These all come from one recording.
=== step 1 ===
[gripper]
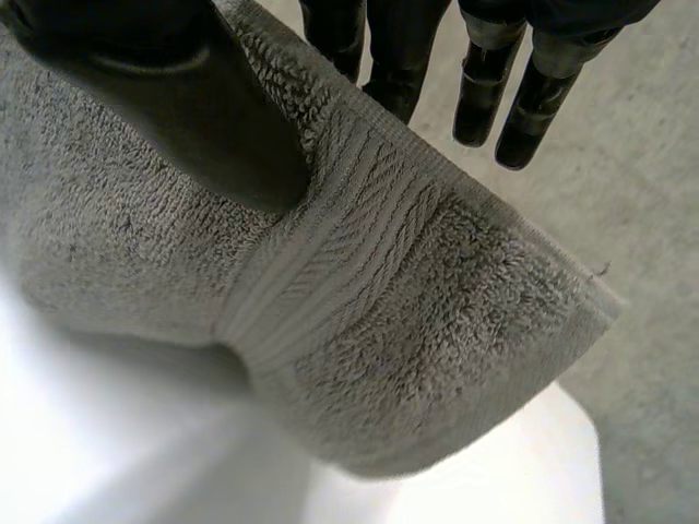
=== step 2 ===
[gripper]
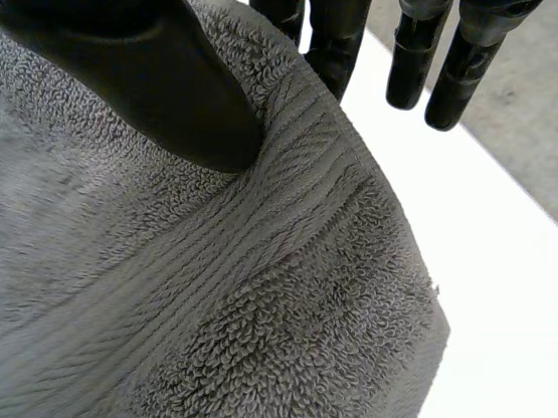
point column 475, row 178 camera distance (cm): 51.8
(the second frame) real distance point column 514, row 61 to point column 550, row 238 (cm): 25.3
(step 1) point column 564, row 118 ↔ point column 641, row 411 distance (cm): 45.3
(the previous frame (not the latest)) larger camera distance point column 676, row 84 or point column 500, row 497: point column 676, row 84
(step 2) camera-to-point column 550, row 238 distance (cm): 51.0
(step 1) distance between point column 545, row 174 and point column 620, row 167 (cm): 9.6
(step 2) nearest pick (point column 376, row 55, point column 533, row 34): point column 533, row 34
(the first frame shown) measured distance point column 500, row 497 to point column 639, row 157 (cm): 47.3
